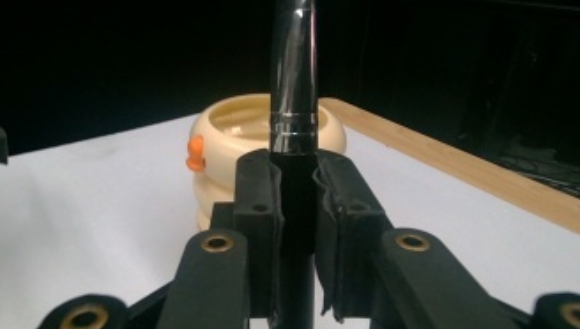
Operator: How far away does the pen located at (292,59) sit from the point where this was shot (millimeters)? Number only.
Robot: 97
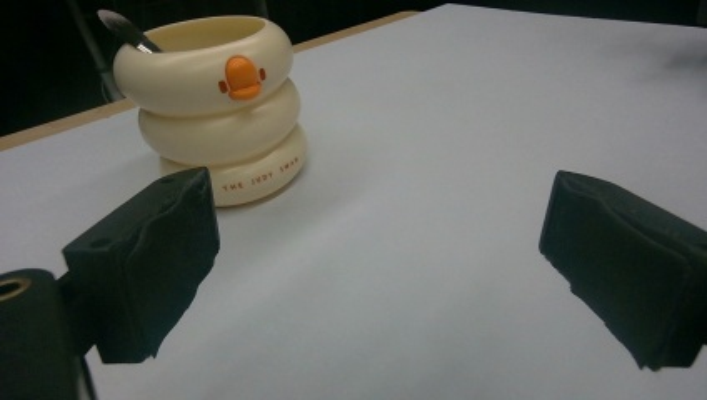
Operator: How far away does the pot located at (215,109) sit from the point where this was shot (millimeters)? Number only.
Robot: 195
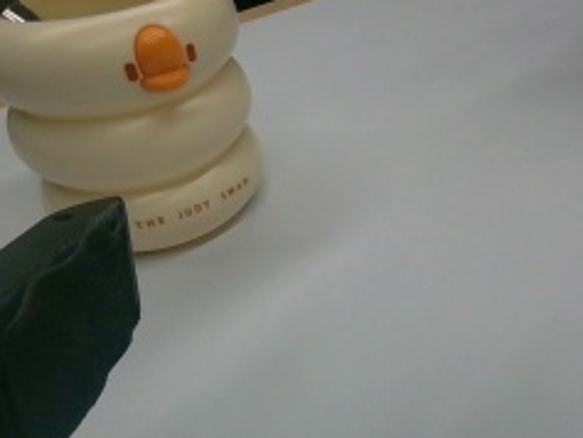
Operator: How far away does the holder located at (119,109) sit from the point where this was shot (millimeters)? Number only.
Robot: 201
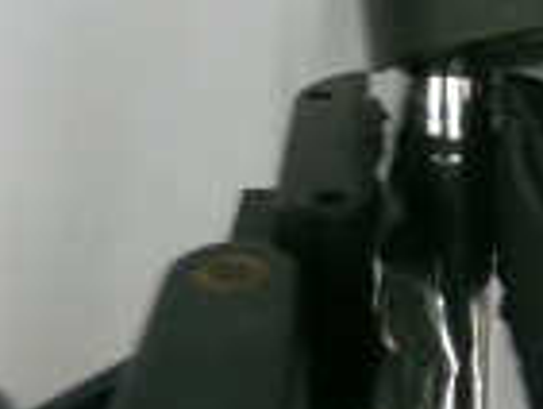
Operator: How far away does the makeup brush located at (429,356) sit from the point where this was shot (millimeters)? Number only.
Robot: 94
